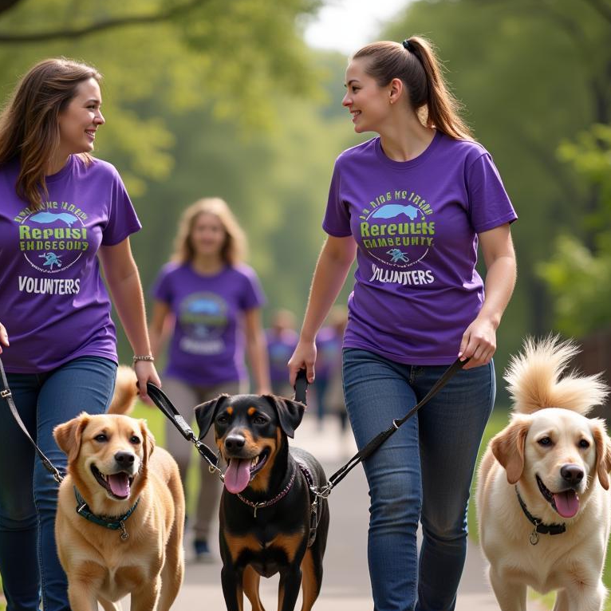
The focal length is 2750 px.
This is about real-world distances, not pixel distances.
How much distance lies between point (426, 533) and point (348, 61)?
206 cm

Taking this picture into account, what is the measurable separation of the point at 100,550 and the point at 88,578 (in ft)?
0.42

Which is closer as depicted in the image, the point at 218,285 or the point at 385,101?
the point at 385,101

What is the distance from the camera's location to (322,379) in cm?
6125

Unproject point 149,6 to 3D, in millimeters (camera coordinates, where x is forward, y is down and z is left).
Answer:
(70992, -7715, 4028)

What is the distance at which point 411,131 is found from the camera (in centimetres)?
1154

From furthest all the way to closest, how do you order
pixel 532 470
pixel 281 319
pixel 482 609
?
pixel 281 319
pixel 482 609
pixel 532 470

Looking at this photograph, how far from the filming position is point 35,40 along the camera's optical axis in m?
40.4

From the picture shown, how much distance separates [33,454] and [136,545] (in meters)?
1.12

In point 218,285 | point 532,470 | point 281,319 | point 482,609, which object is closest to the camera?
point 532,470

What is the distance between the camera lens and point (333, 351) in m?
46.8

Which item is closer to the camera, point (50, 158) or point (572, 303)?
point (50, 158)

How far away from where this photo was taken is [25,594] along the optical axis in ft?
39.6

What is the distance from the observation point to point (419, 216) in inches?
442

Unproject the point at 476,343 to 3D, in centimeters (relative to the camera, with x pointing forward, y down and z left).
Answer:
(1070, 15, -67)

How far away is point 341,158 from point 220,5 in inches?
1262

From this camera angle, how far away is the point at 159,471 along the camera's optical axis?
479 inches

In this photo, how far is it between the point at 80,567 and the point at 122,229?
196 cm

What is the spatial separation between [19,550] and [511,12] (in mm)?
64531

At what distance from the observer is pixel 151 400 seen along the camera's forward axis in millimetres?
13009

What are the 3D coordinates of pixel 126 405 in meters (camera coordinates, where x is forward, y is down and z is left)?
(12.97, 0.47, 0.85)

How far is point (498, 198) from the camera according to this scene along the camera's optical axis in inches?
446

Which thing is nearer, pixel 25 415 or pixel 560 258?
pixel 25 415
